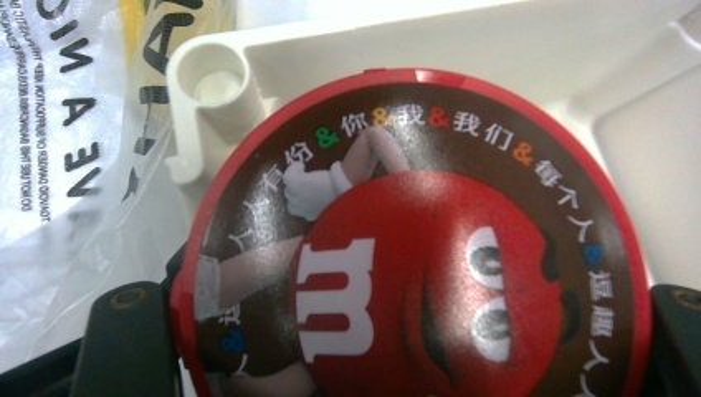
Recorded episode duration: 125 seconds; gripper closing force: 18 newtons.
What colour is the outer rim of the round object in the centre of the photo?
Red
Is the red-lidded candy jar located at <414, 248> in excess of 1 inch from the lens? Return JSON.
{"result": true}
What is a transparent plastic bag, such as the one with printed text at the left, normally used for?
It is normally used for holding, carrying or packaging items.
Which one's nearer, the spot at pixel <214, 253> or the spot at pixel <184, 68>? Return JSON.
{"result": "spot at pixel <214, 253>"}
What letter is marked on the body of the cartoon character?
The cartoon character's body is marked with a white lowercase letter "m".
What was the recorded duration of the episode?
125 seconds
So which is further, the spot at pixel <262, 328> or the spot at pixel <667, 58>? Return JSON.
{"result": "spot at pixel <667, 58>"}
